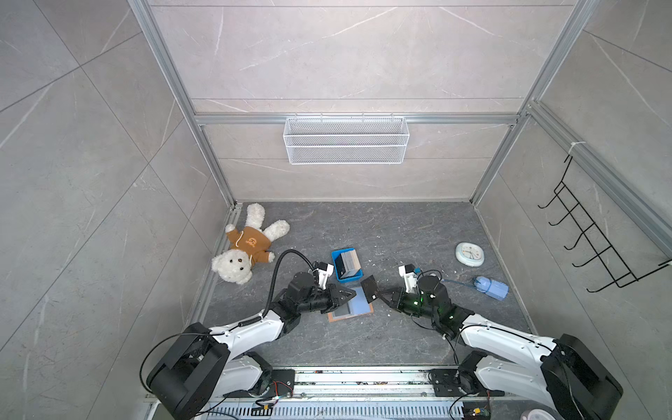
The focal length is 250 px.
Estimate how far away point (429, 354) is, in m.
0.805
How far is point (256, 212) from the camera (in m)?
1.031
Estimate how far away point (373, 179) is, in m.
1.179
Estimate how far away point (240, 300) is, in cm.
91.5
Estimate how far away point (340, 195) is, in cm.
124.8
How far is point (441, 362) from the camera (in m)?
0.791
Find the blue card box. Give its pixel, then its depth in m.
(346, 261), 0.964 m
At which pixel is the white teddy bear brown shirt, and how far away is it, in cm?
(251, 244), 97.8 cm
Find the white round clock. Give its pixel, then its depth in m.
(469, 254), 1.011 m
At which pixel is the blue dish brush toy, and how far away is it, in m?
(488, 286), 0.902 m
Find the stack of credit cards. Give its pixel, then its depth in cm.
(348, 263), 95.4 cm
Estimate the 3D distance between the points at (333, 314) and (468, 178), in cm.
86.4
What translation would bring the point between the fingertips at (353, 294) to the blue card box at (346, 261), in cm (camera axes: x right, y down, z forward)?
-1.8, -8.1, 16.1
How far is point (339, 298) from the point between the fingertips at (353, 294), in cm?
7.4
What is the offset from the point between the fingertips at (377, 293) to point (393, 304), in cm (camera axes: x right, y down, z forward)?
3.1, 0.3, -9.6
